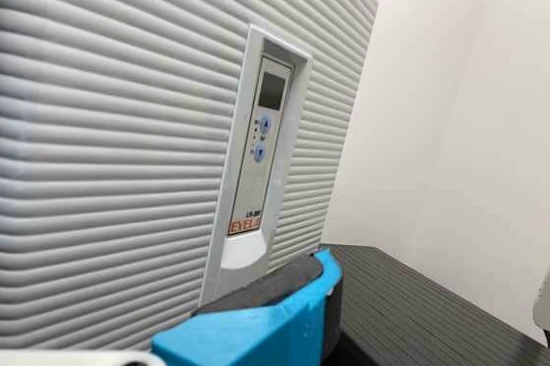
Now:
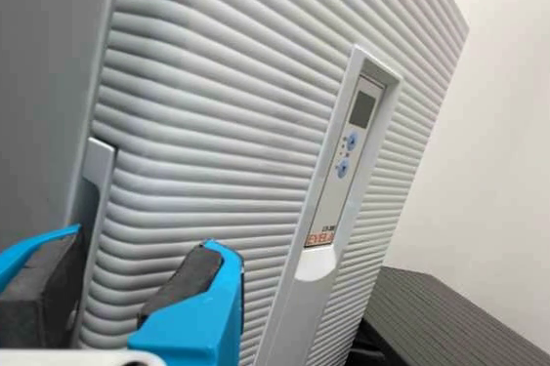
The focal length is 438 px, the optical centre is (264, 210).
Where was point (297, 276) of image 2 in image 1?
[224, 265]
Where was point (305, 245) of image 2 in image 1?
[228, 233]
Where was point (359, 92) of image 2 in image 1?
[265, 73]
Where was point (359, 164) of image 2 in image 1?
[276, 146]
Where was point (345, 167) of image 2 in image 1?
[261, 151]
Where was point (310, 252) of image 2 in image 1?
[235, 239]
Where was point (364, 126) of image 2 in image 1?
[277, 107]
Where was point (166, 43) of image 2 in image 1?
[22, 35]
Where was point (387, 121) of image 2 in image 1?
[301, 101]
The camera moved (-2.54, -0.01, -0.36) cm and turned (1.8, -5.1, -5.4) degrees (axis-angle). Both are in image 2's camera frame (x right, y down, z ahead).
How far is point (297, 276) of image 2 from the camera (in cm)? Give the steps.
In image 1: (224, 265)
Lens distortion: small
Without the rotation = (224, 265) rotated by (-1.8, 5.1, 5.4) degrees = (257, 277)
Disparity in x = 257 − 297 = -40 px
Pixels from centre = 257 − 264 = -7 px
Depth = (focal length × move right − pixels from centre × move ahead) / disparity = (438 × (-2.54) − (-7) × (-0.36)) / (-40) = (-1112.52 − 2.52) / (-40) = -1115.04 / (-40) = 27.9 cm
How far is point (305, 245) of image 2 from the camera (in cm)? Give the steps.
In image 1: (228, 233)
Lens distortion: small
Without the rotation = (228, 233) rotated by (-1.8, 5.1, 5.4) degrees = (264, 245)
Disparity in x = 264 − 305 = -41 px
Pixels from centre = 264 − 264 = 0 px
Depth = (focal length × move right − pixels from centre × move ahead) / disparity = (438 × (-2.54) − 0 × (-0.36)) / (-41) = (-1112.52 − 0) / (-41) = -1112.52 / (-41) = 27.1 cm
